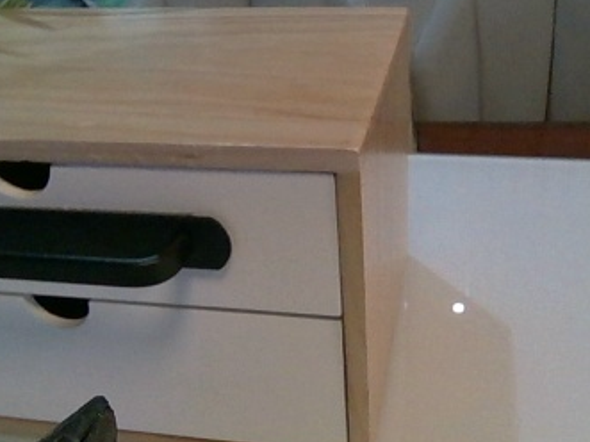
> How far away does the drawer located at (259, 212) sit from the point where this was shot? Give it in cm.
approximately 34.2 cm
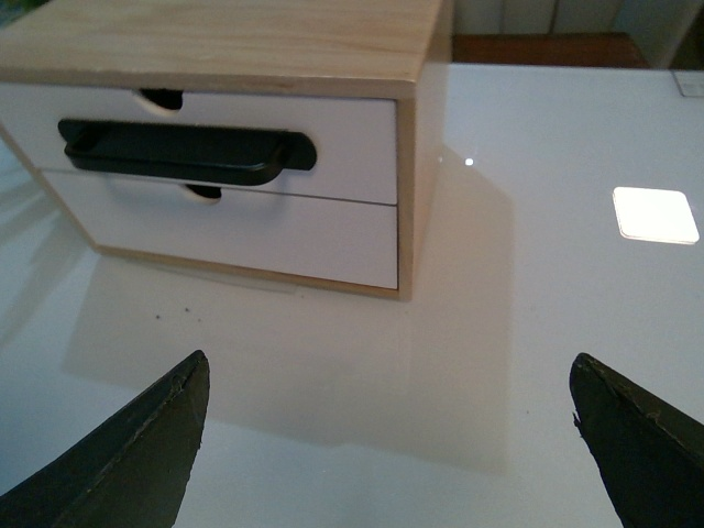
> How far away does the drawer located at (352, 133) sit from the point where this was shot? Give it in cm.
approximately 27.5 cm
